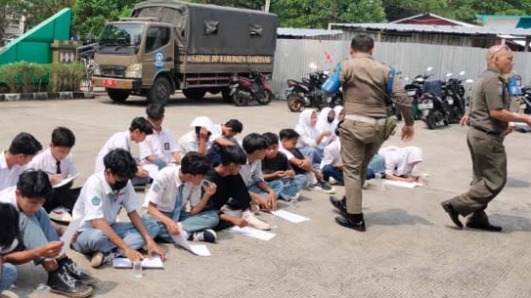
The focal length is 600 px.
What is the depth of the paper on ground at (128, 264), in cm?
432.0
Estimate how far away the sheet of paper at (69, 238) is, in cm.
383.8
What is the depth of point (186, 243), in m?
4.711
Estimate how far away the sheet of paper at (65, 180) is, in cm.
504.7
